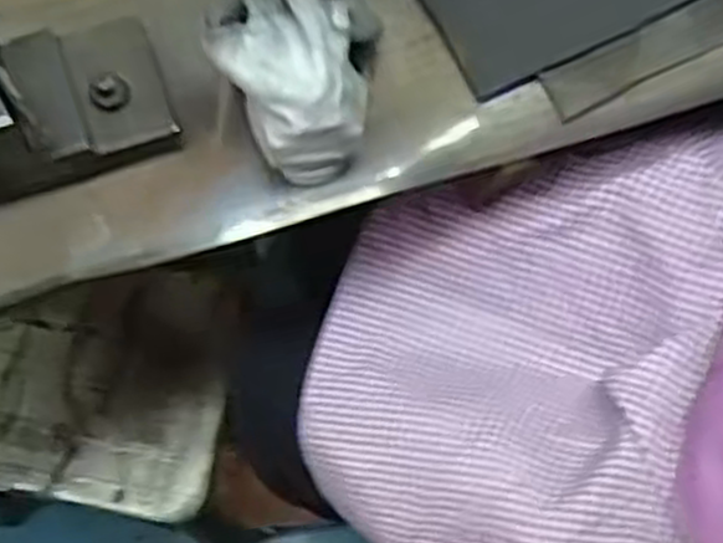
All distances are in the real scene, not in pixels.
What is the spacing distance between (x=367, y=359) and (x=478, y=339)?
6.6 cm

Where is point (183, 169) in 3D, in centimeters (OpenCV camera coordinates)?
(-8.4, -4.7, 46.8)

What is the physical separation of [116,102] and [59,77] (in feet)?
0.090

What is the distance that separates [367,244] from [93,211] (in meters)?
0.187

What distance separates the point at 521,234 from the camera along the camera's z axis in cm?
56.7

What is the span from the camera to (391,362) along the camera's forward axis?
575mm

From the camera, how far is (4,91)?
0.403m

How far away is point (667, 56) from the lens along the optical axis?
19.70 inches

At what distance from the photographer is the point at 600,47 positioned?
19.54 inches

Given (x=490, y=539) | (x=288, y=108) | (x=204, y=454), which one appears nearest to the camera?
(x=288, y=108)

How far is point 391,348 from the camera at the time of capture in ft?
1.891

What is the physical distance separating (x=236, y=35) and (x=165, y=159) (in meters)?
0.078

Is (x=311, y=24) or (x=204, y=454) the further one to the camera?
(x=204, y=454)

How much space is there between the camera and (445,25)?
493 mm

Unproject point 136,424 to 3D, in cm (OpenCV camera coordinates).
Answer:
(-19.1, 12.9, 82.0)

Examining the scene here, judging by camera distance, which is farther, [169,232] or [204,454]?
[204,454]

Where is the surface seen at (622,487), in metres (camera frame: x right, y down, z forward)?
(0.129, 0.107, 0.485)

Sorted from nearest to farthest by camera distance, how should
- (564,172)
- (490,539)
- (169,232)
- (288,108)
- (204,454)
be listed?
(288,108), (169,232), (490,539), (564,172), (204,454)

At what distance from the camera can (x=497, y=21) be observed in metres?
0.496

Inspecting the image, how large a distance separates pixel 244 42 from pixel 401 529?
0.281 meters

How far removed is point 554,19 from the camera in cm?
49.7

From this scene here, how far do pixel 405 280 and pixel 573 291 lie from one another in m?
0.095

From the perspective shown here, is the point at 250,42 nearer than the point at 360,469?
Yes
